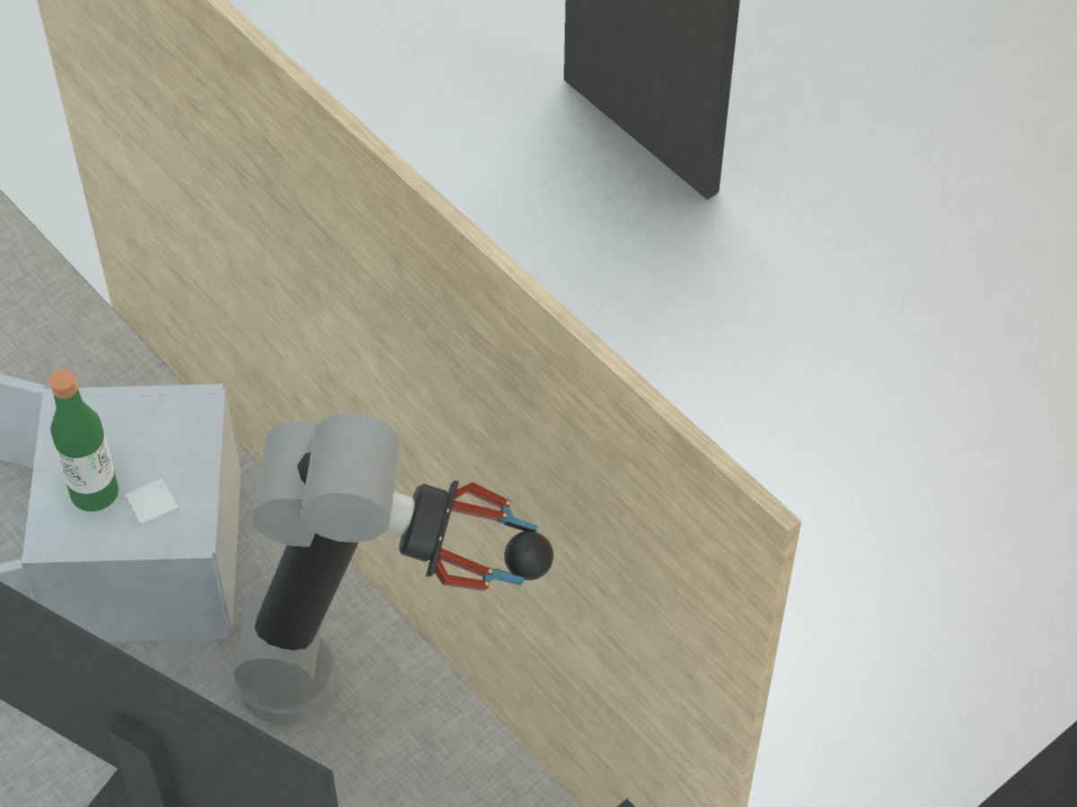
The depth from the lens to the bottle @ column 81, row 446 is 2.5 m.
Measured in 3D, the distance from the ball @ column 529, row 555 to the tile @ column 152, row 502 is 0.5 m.
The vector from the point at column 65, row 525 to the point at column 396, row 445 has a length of 0.5 m.
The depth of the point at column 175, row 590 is 2.7 m.
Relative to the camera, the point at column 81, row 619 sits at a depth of 2.7 m.
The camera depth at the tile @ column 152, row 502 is 2.7 m.
